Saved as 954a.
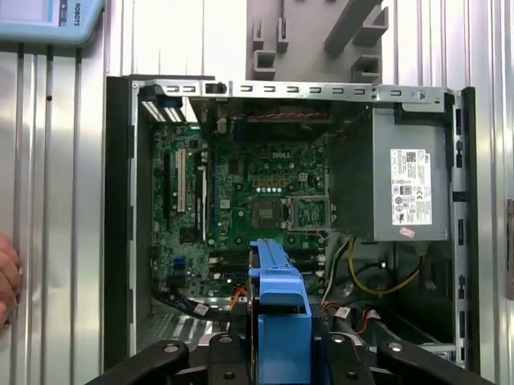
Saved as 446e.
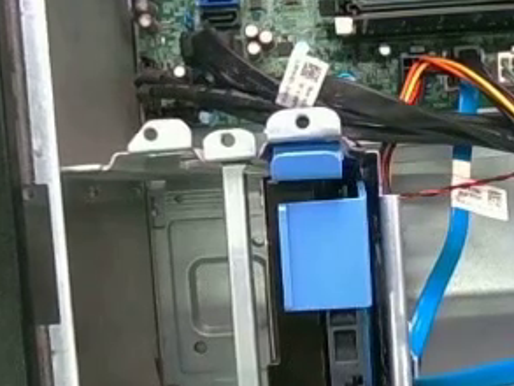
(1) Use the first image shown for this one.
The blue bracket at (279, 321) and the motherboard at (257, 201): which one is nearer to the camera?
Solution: blue bracket
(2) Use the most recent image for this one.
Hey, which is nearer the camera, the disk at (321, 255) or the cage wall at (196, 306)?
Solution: disk
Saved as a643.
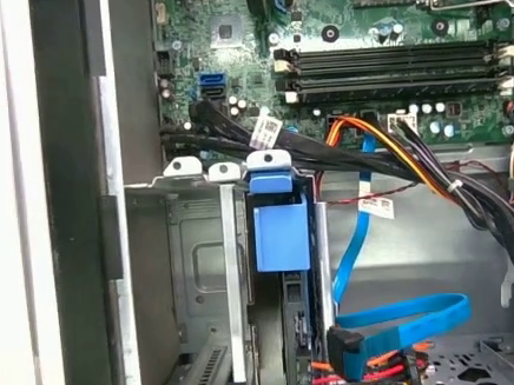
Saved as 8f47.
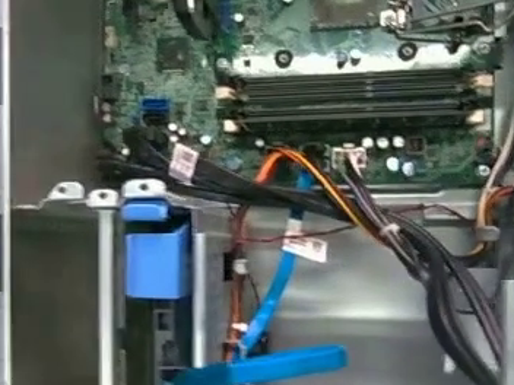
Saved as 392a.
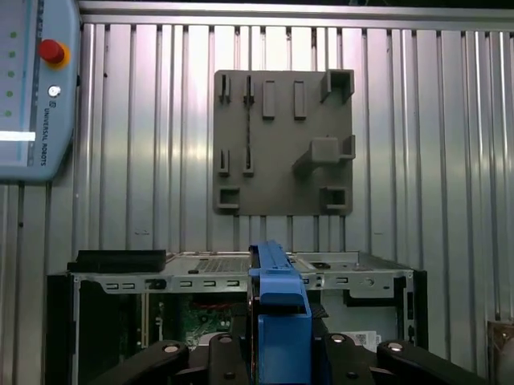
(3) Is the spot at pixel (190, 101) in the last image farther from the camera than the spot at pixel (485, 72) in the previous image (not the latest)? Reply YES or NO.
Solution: YES.
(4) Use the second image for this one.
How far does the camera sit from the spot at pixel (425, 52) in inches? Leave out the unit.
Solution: 11.5
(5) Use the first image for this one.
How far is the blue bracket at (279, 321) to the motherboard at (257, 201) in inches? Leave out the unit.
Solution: 12.9
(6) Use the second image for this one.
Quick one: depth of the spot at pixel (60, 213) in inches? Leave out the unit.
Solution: 6.4
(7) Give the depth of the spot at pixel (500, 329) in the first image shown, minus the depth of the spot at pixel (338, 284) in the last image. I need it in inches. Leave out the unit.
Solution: 7.5
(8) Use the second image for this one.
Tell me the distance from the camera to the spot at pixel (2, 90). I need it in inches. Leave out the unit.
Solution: 6.2
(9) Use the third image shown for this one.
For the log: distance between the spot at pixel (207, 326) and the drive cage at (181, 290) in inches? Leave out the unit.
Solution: 1.3
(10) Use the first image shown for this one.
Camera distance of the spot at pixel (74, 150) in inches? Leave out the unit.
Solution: 18.0
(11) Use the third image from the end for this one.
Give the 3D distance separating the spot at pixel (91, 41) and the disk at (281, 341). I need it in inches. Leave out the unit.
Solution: 5.4
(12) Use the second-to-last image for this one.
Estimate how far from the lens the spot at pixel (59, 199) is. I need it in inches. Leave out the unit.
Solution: 9.5
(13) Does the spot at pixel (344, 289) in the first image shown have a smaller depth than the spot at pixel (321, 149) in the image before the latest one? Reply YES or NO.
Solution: NO.
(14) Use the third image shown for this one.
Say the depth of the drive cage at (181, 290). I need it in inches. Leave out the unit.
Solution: 13.5
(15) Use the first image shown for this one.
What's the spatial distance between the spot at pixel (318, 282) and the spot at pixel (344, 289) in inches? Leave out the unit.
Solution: 1.8
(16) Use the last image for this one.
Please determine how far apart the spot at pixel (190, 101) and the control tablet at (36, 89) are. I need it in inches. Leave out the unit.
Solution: 8.4
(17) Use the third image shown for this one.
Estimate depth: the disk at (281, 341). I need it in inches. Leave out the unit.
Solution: 7.5
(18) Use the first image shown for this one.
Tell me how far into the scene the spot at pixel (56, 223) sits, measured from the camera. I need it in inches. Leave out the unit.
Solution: 17.7
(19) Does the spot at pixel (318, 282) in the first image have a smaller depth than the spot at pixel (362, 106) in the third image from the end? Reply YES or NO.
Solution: NO.
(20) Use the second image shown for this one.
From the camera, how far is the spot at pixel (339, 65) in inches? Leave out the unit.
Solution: 11.9
